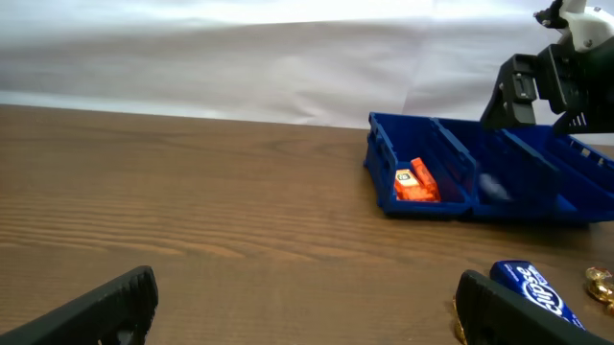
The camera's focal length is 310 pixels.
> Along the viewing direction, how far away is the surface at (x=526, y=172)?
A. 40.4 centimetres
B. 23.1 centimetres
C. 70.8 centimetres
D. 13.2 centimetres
A
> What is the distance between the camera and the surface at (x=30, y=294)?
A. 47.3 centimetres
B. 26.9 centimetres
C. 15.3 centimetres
B
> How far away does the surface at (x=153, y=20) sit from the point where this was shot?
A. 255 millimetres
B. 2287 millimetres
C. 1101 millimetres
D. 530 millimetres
D
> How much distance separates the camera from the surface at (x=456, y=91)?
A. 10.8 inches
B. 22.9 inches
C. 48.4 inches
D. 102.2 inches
B
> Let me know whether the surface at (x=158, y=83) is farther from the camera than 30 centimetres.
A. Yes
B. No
A
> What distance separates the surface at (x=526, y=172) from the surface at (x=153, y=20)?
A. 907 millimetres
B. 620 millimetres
B
